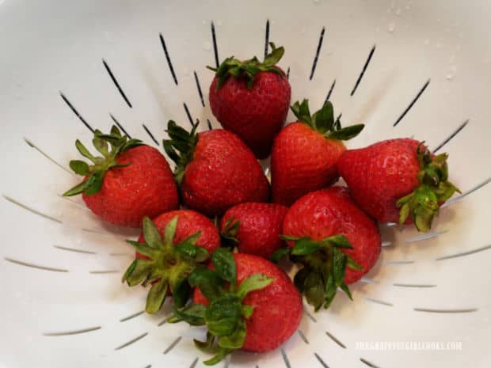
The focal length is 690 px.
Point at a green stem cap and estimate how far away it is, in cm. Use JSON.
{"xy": [221, 305], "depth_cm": 27.1}
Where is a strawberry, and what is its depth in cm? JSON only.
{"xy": [241, 305], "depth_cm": 27.5}
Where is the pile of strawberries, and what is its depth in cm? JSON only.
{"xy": [252, 211], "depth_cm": 32.6}
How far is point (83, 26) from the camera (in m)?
0.35
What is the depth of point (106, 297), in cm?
31.8
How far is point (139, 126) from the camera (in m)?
0.37
